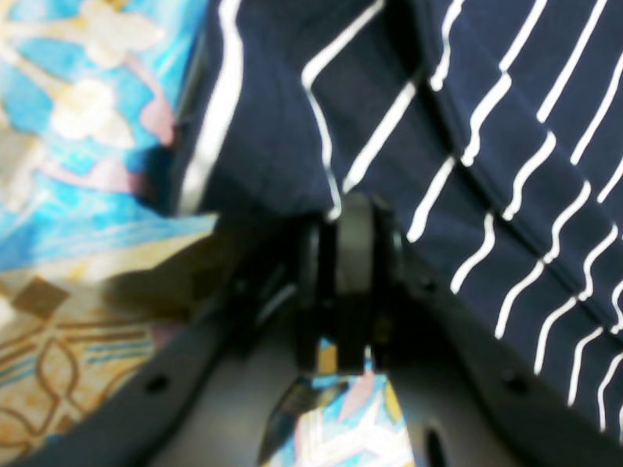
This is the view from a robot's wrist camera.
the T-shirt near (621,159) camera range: 6.9 inches.
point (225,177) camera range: 3.9 inches.
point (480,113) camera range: 5.3 inches.
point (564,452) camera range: 2.0 inches.
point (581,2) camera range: 5.9 inches.
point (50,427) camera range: 3.8 inches.
